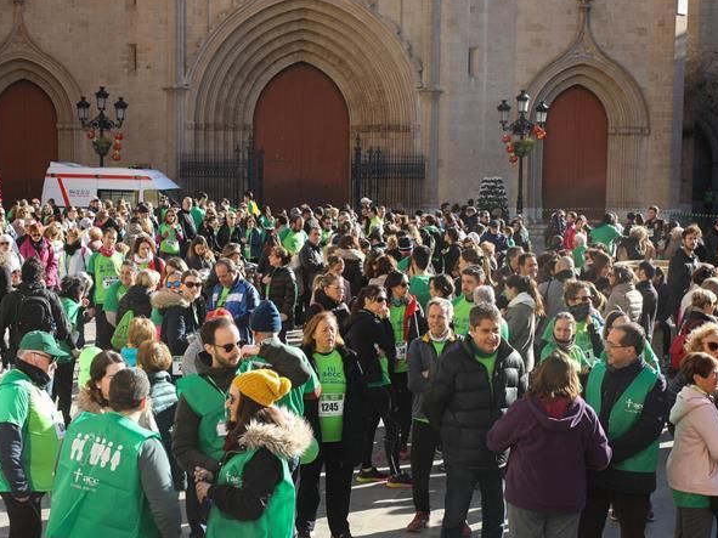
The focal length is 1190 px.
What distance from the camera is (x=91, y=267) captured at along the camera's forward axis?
548 inches

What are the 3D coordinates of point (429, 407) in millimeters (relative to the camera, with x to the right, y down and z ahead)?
(427, 841, 7231)

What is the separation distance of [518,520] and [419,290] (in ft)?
17.0

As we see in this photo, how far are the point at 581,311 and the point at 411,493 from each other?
1986 mm

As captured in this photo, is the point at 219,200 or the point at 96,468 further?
the point at 219,200

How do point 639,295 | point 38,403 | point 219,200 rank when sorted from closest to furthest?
point 38,403
point 639,295
point 219,200

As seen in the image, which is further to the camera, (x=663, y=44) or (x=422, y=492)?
(x=663, y=44)

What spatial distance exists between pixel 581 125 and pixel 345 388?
25020 millimetres

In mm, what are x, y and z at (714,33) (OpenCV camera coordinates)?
(12108, -8019, 41489)

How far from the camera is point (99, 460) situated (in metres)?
5.28

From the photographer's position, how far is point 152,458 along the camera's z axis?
5277 mm

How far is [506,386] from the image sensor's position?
7.24 m

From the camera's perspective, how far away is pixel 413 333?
1023 centimetres

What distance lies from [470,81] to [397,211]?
10680mm

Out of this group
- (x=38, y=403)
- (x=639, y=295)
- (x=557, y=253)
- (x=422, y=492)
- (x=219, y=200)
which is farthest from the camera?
(x=219, y=200)

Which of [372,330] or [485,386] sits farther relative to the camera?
[372,330]

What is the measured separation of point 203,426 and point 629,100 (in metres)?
27.1

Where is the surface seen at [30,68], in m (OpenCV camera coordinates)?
(-8.59, -5.25, 30.95)

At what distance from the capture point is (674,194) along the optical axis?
3258 centimetres

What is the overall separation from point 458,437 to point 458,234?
9194 millimetres

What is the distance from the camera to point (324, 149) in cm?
3242

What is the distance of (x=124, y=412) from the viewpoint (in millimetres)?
5334

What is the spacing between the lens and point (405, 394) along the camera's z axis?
1034cm
